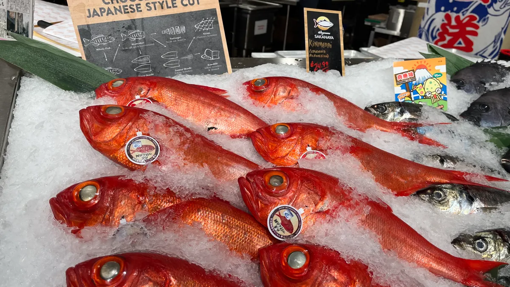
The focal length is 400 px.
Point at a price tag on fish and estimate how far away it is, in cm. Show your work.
Location: (324, 40)
Endpoints: (319, 9), (328, 70)
Apparent size = √((328 - 319)² + (70 - 9)²) = 62 px
Physical size ≈ 14.0 cm
Distance = focal length × physical size / apparent size = 400 × 14.0 / 62 = 90.3 cm
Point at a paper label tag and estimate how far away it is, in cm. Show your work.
Location: (284, 223)
Endpoints: (267, 223), (302, 222)
Apparent size = √((302 - 267)² + (223 - 222)²) = 35 px
Physical size ≈ 4.4 cm
Distance = focal length × physical size / apparent size = 400 × 4.4 / 35 = 50.3 cm
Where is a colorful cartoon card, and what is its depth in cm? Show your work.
Location: (421, 81)
Endpoints: (393, 73), (446, 89)
Apparent size = √((446 - 393)² + (89 - 73)²) = 55 px
Physical size ≈ 12.4 cm
Distance = focal length × physical size / apparent size = 400 × 12.4 / 55 = 90.2 cm
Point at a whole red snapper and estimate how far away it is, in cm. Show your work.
Location: (366, 153)
Endpoints: (252, 132), (505, 180)
Apparent size = √((505 - 252)² + (180 - 132)²) = 258 px
Physical size ≈ 40.8 cm
Distance = focal length × physical size / apparent size = 400 × 40.8 / 258 = 63.3 cm
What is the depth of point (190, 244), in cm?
48.5
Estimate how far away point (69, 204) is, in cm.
48.6
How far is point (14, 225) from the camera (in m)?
0.515
